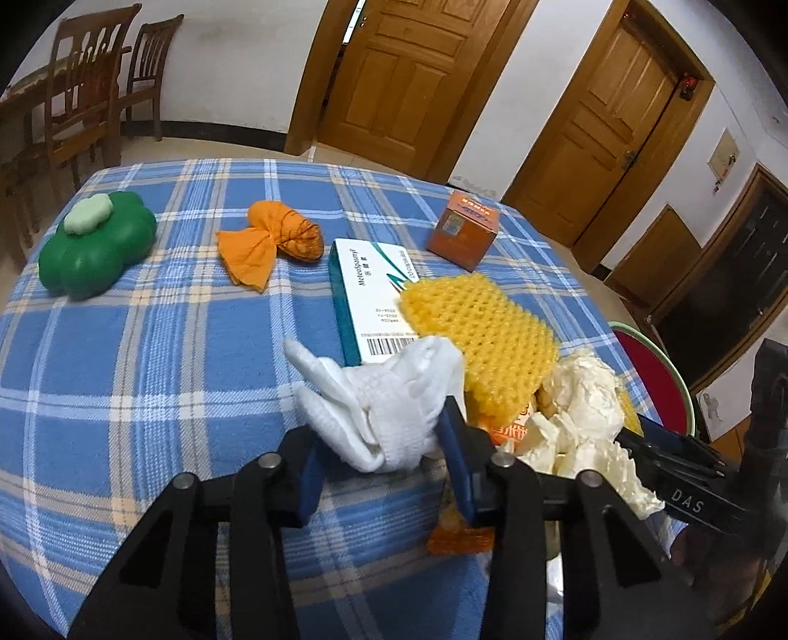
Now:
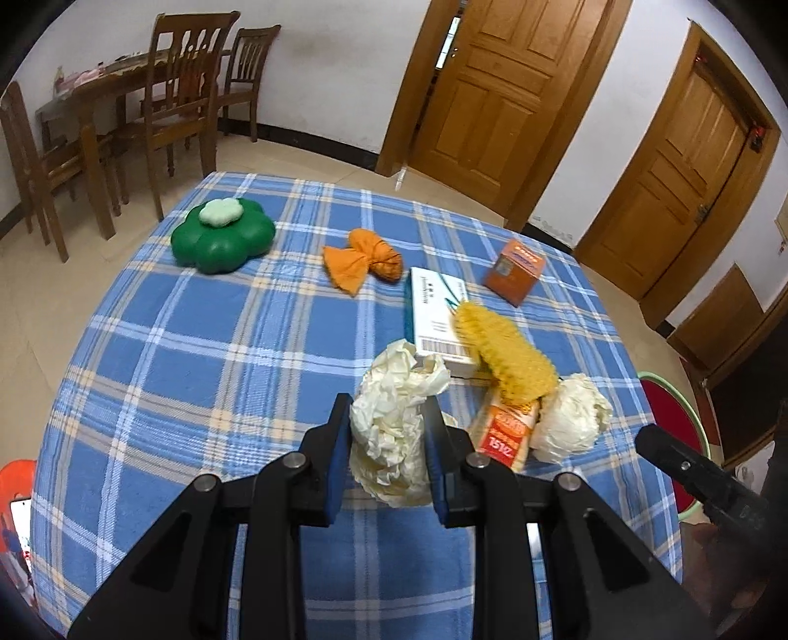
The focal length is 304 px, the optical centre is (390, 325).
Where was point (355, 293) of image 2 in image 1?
[263, 288]
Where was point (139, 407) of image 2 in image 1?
[38, 506]
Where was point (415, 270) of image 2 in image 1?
[340, 242]
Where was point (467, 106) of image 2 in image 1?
[377, 74]
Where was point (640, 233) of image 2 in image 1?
[565, 183]
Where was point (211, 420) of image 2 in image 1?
[114, 514]
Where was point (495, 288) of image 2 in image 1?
[442, 252]
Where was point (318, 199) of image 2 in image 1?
[213, 177]
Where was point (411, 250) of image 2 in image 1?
[331, 219]
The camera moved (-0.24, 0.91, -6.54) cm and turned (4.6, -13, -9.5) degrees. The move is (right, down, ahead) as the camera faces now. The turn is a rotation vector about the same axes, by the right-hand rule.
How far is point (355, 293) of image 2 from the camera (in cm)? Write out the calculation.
Match in image 1: (263, 288)
Lens distortion: too large to triangulate
Depth by eye ~ 23.9 cm
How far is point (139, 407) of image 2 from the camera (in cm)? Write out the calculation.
Match in image 1: (38, 506)
Lens distortion: too large to triangulate
Depth by eye ~ 13.4 cm
